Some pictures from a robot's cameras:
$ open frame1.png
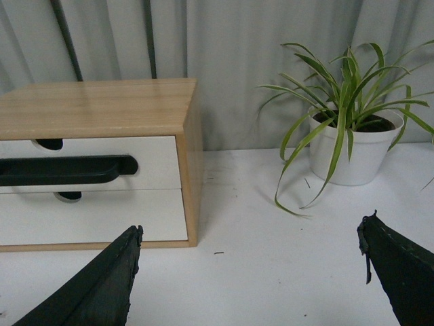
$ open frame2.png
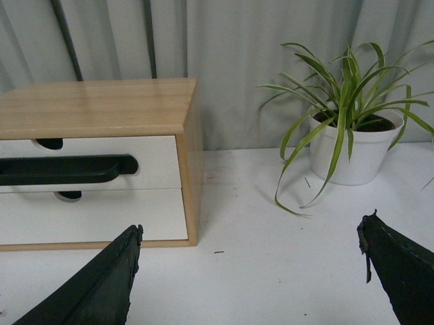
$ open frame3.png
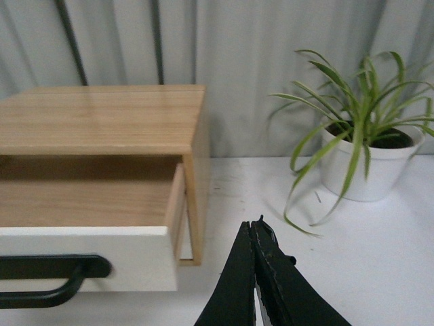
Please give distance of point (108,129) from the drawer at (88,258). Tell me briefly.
Best guess: 18.4 centimeters.
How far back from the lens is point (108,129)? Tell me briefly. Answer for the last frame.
Close to 34.9 centimeters.
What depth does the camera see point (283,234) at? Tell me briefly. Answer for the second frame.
I'd estimate 45.7 centimeters.
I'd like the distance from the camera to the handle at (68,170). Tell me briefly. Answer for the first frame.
32.7 centimeters from the camera.
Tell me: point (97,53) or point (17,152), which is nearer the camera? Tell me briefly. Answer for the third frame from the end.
Closer: point (17,152)
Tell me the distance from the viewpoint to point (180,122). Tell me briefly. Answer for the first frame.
Maybe 33.0 centimeters.
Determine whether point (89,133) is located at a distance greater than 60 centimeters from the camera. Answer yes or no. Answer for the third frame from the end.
no
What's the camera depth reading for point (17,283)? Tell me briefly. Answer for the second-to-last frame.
Its depth is about 38.9 centimeters.
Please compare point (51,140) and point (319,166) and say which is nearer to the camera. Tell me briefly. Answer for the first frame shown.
point (51,140)
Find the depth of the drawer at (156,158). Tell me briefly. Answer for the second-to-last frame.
Maybe 34.3 centimeters.
